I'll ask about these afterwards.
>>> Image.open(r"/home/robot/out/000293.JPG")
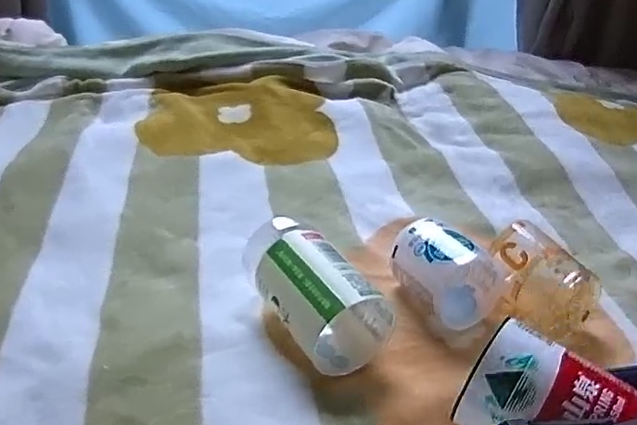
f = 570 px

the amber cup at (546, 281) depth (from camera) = 36.7 cm
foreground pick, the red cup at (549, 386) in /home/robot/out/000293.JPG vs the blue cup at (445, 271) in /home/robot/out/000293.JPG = the red cup
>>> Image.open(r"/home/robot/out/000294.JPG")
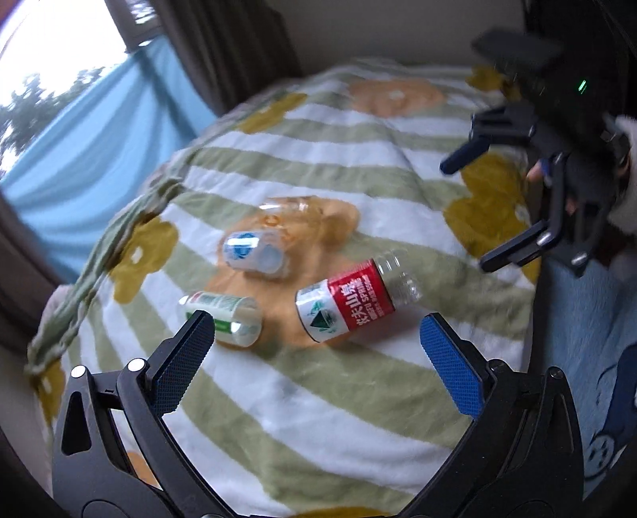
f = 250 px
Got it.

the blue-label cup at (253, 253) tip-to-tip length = 9.1 cm
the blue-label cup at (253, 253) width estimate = 5.5 cm
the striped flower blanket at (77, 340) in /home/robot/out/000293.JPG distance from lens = 37.8 cm
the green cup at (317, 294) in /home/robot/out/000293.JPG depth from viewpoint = 34.8 cm
